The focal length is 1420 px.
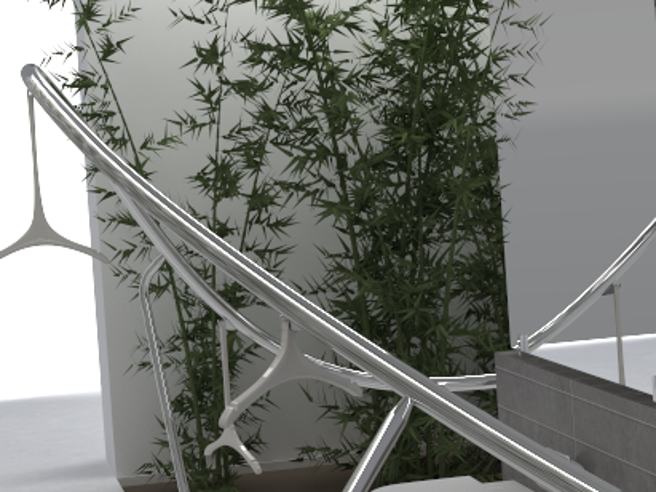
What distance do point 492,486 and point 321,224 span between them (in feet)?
10.4

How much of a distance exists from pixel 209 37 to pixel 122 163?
4.15 meters

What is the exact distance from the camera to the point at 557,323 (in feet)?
15.1

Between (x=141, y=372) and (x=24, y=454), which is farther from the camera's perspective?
(x=24, y=454)

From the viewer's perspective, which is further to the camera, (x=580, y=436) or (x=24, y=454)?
(x=24, y=454)

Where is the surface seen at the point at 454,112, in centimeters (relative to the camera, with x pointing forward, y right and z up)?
(762, 66, 71)

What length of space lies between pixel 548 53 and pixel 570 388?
3.37 feet

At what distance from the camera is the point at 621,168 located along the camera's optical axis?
4.10 meters

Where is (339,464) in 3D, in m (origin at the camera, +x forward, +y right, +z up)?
(7.35, 0.05, -1.10)

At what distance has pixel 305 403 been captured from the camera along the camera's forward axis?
25.9 ft

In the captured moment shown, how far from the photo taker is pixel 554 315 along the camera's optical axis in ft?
15.1

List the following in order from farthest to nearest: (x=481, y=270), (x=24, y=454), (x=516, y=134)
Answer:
(x=24, y=454) > (x=481, y=270) > (x=516, y=134)

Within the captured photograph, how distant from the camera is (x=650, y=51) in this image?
3879 millimetres

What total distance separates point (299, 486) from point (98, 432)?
6.06 ft

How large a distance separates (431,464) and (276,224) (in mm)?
1383

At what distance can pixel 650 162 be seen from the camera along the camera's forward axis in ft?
12.9

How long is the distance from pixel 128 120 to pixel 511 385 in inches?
130

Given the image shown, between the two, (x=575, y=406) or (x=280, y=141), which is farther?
(x=280, y=141)

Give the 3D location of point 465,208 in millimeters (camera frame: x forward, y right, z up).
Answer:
(6912, 647, 183)

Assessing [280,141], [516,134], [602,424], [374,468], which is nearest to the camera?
[374,468]

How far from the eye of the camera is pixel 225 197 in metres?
7.11

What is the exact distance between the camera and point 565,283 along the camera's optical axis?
451cm

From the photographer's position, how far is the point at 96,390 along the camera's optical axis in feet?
33.7
